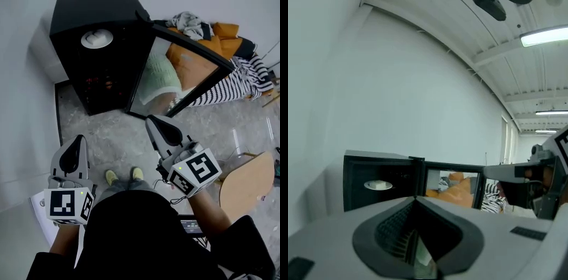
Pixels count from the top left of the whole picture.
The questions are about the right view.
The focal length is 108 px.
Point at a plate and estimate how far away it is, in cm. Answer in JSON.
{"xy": [377, 187], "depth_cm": 51.5}
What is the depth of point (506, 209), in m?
1.15
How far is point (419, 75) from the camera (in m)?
1.15
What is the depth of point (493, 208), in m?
1.10
